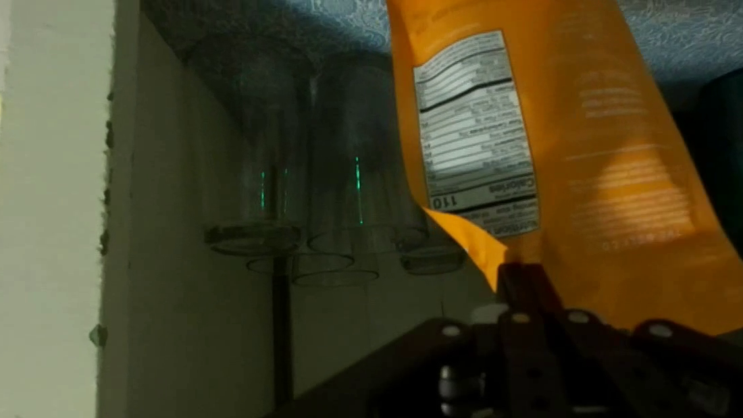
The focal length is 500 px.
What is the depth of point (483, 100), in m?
0.189
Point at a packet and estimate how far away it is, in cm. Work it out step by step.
Location: (552, 176)
Edges: (446, 230), (667, 110)
Size in pixels = sqrt((667 - 446)**2 + (230 - 110)**2) = 251 px
Real size ~ 9.8 cm
Depth = focal length * real size / size in pixels = 500 * 9.8 / 251 = 19.5 cm
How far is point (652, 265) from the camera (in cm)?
17.2
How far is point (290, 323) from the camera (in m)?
0.521
